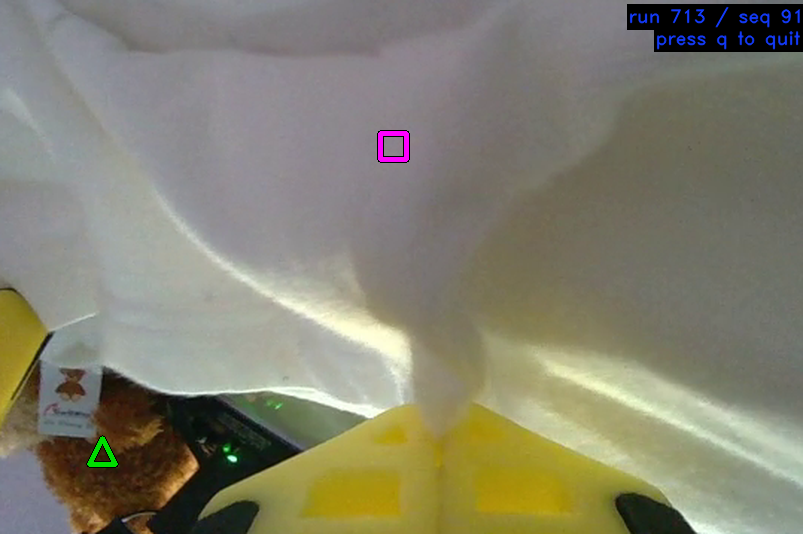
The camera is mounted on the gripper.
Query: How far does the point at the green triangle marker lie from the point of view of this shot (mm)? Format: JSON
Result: {"result_mm": 351}
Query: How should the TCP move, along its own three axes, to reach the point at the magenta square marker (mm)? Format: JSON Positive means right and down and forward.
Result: {"right_mm": -7, "down_mm": -42, "forward_mm": 20}
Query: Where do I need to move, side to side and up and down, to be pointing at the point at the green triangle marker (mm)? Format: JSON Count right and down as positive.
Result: {"right_mm": -200, "down_mm": 211}
